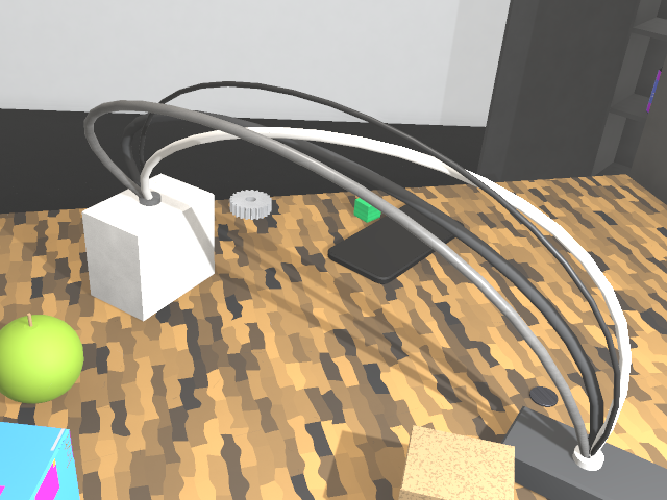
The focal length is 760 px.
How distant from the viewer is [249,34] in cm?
275.4

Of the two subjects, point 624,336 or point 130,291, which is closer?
point 624,336

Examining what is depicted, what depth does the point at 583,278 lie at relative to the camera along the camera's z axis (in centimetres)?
76.6

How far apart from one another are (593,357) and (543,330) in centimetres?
5.0

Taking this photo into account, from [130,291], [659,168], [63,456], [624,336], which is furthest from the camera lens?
[659,168]

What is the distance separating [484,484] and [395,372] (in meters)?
0.17

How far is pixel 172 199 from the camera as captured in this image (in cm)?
65.9

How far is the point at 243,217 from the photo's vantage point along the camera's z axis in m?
0.82

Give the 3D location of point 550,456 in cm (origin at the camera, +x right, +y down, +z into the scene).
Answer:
(14.9, 14.2, 52.0)

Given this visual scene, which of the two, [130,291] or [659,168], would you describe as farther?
[659,168]

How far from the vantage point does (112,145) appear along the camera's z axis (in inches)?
103.10

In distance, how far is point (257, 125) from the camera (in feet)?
1.80

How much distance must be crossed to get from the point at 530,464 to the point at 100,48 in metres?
2.57

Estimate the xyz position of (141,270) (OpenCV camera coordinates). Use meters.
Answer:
(-0.158, 0.017, 0.624)

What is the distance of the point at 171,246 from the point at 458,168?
0.30 m

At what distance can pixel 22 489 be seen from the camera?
248mm

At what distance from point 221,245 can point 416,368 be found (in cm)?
25.2

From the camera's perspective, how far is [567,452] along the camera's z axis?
0.52 m

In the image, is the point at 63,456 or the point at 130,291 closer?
the point at 63,456

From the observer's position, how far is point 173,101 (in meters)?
2.86

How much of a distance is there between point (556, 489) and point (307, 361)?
217 mm

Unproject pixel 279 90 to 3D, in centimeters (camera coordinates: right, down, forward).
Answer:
(-3.4, -10.3, 48.7)

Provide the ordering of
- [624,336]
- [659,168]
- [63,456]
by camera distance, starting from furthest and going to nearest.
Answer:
[659,168], [624,336], [63,456]
